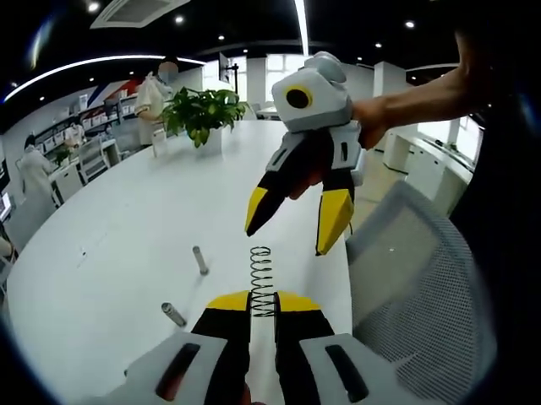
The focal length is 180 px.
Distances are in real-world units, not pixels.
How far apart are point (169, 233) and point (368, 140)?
0.406 m

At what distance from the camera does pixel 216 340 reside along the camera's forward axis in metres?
0.054

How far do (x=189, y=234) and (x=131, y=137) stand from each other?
269.1cm

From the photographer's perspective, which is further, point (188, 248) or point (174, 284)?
point (188, 248)

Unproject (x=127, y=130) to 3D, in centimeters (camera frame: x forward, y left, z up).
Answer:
(187.4, 208.8, 121.4)

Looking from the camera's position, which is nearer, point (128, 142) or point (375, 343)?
point (375, 343)

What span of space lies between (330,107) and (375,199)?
2281 millimetres

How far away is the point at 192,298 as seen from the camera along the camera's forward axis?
0.767 ft

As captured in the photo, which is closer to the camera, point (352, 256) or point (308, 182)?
point (308, 182)

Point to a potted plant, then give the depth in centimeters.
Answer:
[199, 109], 58.8 centimeters

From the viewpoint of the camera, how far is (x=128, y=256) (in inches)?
11.21

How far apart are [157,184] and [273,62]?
573.6 cm

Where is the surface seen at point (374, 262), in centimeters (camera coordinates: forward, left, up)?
(27.2, -19.6, -9.4)

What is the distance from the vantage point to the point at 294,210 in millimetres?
420

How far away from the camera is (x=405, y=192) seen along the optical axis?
0.228 m

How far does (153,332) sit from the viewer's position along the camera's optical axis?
175mm

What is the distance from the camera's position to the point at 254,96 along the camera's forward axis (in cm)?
474.3

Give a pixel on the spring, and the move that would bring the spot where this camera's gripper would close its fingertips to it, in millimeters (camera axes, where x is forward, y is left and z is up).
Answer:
(263, 277), offset (157, 8, -48)

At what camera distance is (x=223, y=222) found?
38.3 centimetres
